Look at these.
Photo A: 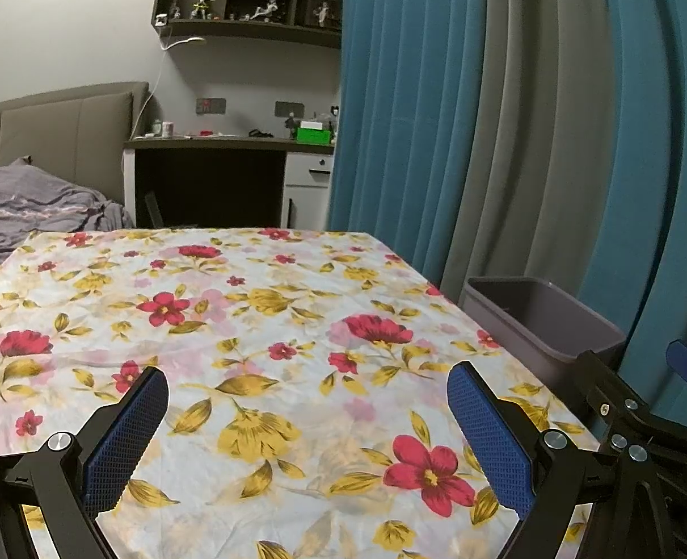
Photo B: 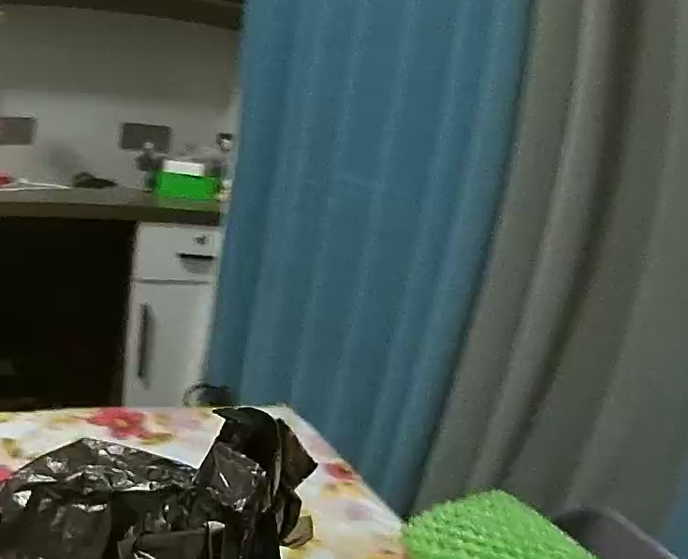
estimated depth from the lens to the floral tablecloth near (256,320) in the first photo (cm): 40
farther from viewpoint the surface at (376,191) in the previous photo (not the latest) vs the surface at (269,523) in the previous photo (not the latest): surface at (376,191) in the previous photo (not the latest)
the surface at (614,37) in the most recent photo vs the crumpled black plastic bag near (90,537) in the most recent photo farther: surface at (614,37) in the most recent photo
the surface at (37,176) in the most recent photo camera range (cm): 164
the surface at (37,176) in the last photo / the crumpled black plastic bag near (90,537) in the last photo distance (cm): 182
